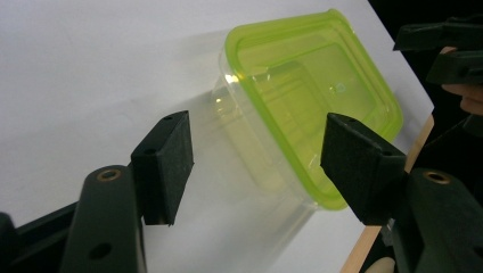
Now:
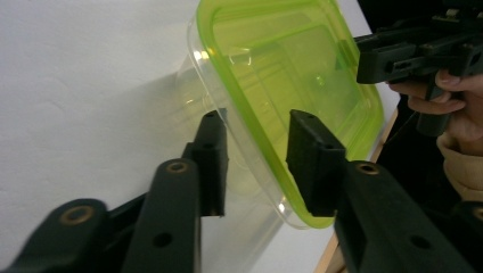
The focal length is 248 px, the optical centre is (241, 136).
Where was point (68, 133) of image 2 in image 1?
[135, 136]
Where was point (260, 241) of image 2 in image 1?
[287, 233]
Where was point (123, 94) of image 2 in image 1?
[172, 108]
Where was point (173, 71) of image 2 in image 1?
[209, 89]
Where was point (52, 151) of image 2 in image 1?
[125, 149]
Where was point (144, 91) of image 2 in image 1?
[187, 105]
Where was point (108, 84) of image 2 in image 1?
[161, 101]
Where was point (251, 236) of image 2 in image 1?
[278, 227]
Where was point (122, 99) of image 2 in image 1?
[171, 112]
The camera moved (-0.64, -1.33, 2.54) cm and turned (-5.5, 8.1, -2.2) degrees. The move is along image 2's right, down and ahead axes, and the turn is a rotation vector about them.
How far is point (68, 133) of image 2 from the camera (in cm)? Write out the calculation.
Match in image 1: (135, 136)
Lens distortion: small
Corrected for the turn = (135, 136) rotated by (5.5, -8.1, 2.2) degrees = (90, 106)
Shift in y = 106 - 133 = -27 px
Pixels from centre = 106 - 136 = -30 px
Depth = (focal length * move down - pixels from centre * move ahead) / shift = (248 * (-1.33) - (-30) * 2.54) / (-27) = (-329.84 - (-76.2)) / (-27) = -253.64 / (-27) = 9.4 cm
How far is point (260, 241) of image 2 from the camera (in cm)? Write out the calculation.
Match in image 1: (287, 233)
Lens distortion: small
Corrected for the turn = (287, 233) rotated by (5.5, -8.1, 2.2) degrees = (247, 206)
Shift in y = 206 - 241 = -35 px
Pixels from centre = 206 - 136 = 70 px
Depth = (focal length * move down - pixels from centre * move ahead) / shift = (248 * (-1.33) - 70 * 2.54) / (-35) = (-329.84 - 177.8) / (-35) = -507.64 / (-35) = 14.5 cm
